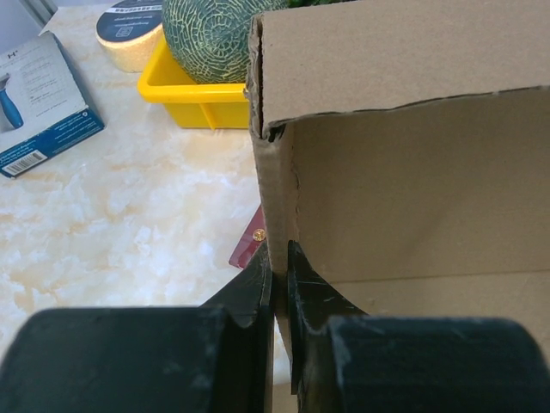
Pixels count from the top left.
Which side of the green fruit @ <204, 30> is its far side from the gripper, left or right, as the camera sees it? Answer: left
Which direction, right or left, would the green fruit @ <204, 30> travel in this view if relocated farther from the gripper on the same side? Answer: left
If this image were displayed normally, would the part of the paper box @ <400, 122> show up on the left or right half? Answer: right
